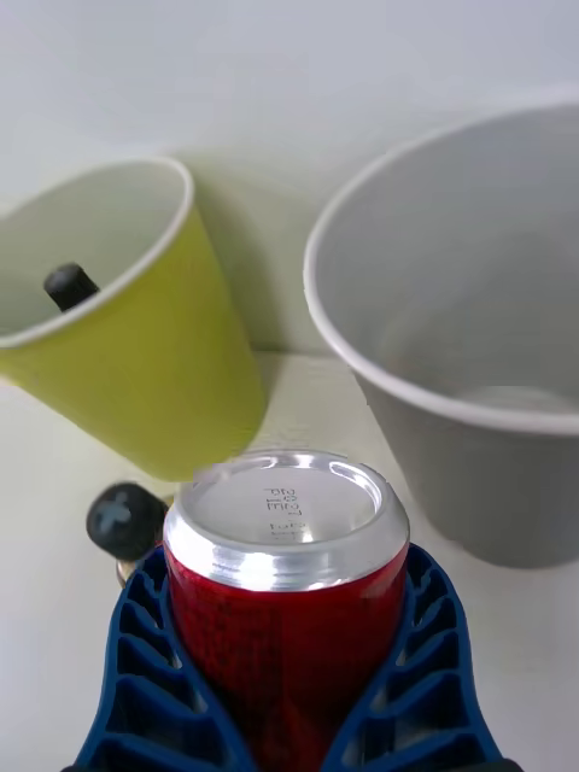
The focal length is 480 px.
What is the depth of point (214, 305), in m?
0.358
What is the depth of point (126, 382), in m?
0.327
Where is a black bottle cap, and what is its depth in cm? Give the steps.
Position in the image: (69, 285)
Edge pixels: (53, 299), (85, 273)
Apparent size = sqrt((85 - 53)^2 + (299 - 273)^2) = 41 px
Physical size: about 2.9 cm
Distance = focal length * physical size / apparent size = 480 * 2.9 / 41 = 34.0 cm
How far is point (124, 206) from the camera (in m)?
0.409
